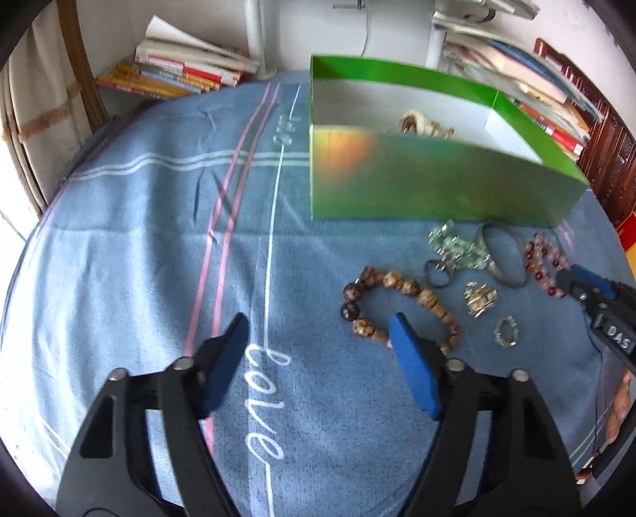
Query: Report the point-to-point distance between the spot at pixel (255, 257) and the spot at pixel (442, 187).
A) 15.2 inches B) 5.2 inches C) 3.0 inches D) 8.9 inches
Result: B
Query: Distance of the spot at pixel (481, 315) from the lens?
A) 5.2 inches B) 2.9 inches
Result: A
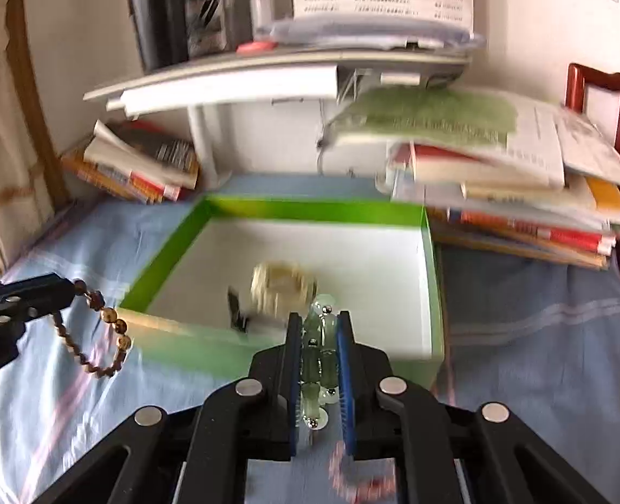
Query: Report the point-to-point distance between the spot at pixel (487, 267) and the spot at pixel (163, 302).
A) 41.2 inches B) 24.3 inches C) 69.9 inches D) 14.3 inches
Result: D
Query: Distance of the spot at pixel (95, 151) from the lens?
A) 13.1 inches B) 18.4 inches C) 6.6 inches D) 9.3 inches
Result: B
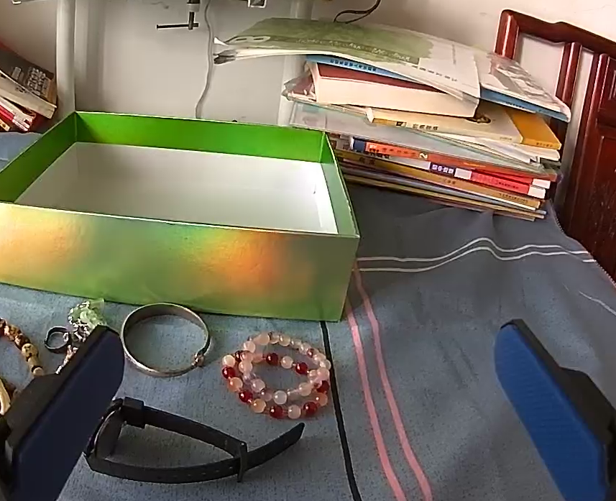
Query: Report the point-to-point distance between the spot at pixel (418, 23) and the spot at pixel (601, 349).
A) 14.7 inches B) 21.1 inches
Result: B
Query: Distance of the spot at pixel (601, 349) from the lens?
A) 25.7 inches B) 12.2 inches
Result: B
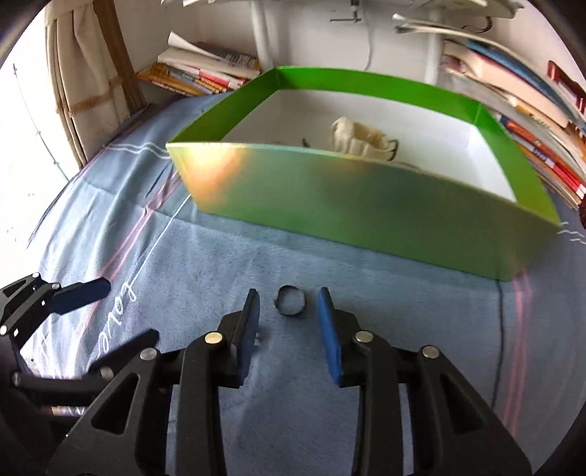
Query: Report the point-to-point distance between the spot at pixel (323, 155) and the spot at pixel (291, 354).
A) 4.2 inches B) 2.4 inches
Result: A
Query: Distance of the spot at pixel (291, 354) from the lens?
A) 4.6 inches B) 9.0 inches
Result: A
